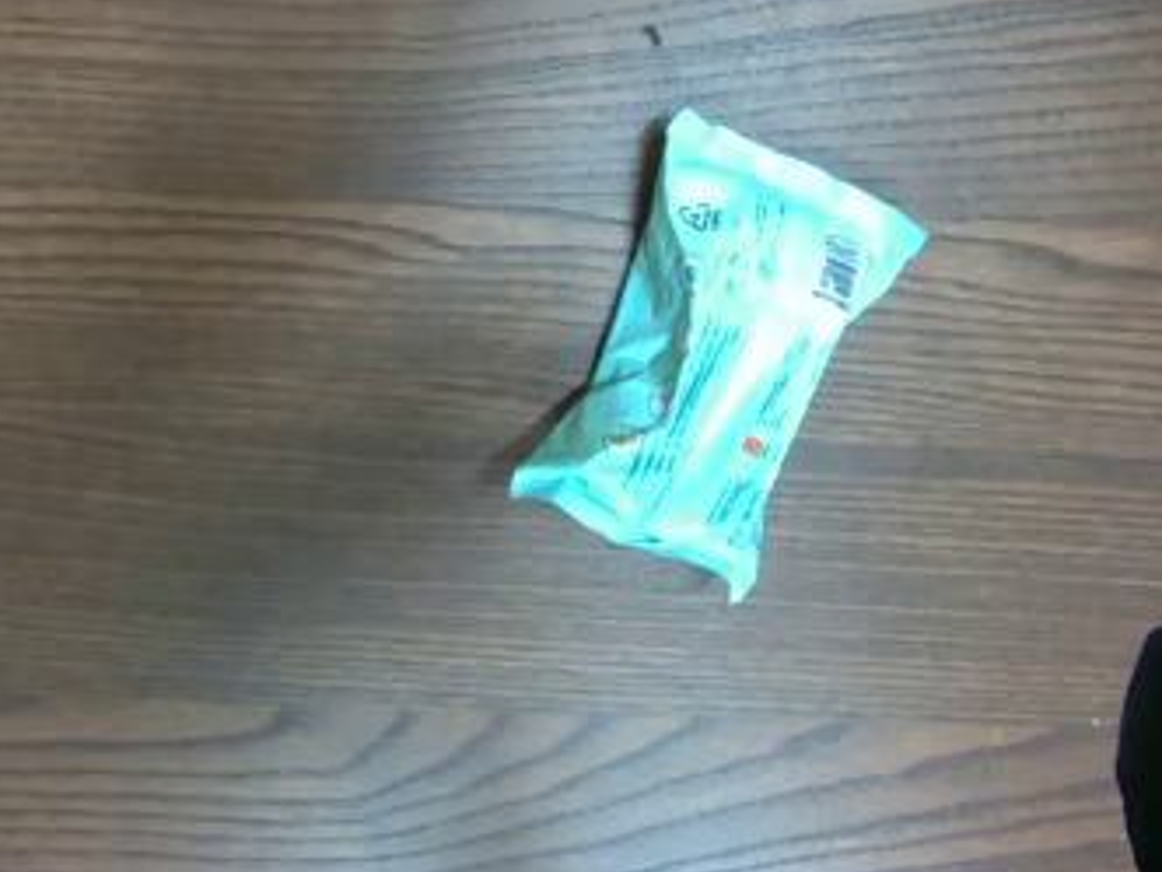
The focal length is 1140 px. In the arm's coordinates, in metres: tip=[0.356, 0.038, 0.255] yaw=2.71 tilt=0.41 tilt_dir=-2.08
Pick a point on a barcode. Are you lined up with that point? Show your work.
Barcode: at (841, 250)
Going straight down, the gripper lands at: (477, 352)
Offset right in the image ≈ 0.106 m
Offset up in the image ≈ 0.033 m
Image right, in the arm's axes = (cos(yaw), sin(yaw)) = (cos(2.71), sin(2.71)) = (-0.908, 0.418)
Image up, in the arm's axes = (-sin(yaw), cos(yaw)) = (-0.418, -0.908)
Move = offset right * image right + offset up * image up = 0.106 * (-0.908, 0.418) + 0.033 * (-0.418, -0.908) = (-0.110, 0.014) m
New position = tip + move = (0.356, 0.038) + (-0.110, 0.014) = (0.246, 0.052) m
Distance to move = sqrt((-0.110)^2 + 0.014^2) = 0.111 m
Lined up (within 0.02 m)? 0.111 >= 0.02, so no
